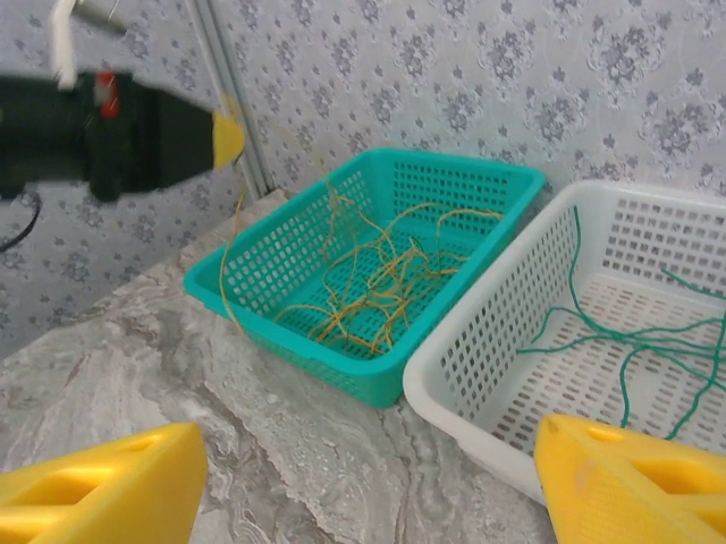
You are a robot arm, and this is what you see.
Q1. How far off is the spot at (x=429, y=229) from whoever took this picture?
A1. Around 62.2 cm.

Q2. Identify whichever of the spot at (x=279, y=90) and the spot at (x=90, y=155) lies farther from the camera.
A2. The spot at (x=279, y=90).

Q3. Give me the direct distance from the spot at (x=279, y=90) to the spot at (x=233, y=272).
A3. Around 37.4 cm.

